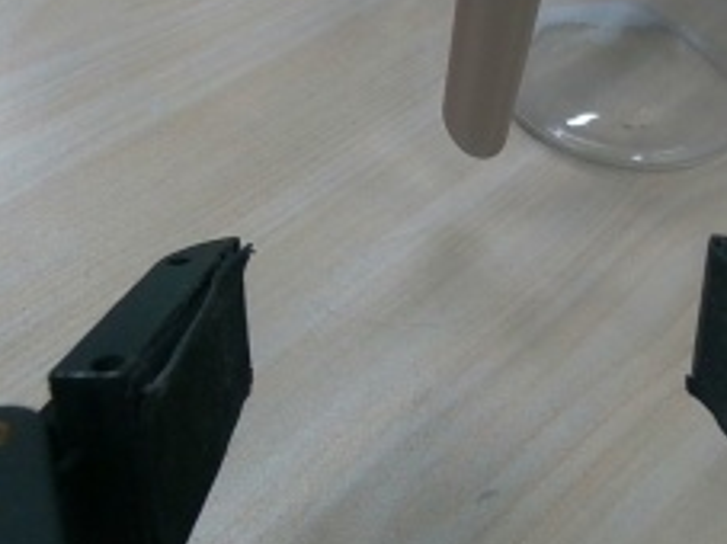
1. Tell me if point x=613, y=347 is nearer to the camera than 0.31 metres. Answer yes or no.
yes
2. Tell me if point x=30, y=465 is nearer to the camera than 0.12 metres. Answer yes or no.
yes
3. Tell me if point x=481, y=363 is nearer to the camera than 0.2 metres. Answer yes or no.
yes
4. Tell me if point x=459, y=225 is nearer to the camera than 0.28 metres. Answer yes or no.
yes
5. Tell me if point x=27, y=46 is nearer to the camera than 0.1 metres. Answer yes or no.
no
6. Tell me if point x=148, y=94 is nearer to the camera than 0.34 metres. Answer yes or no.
yes
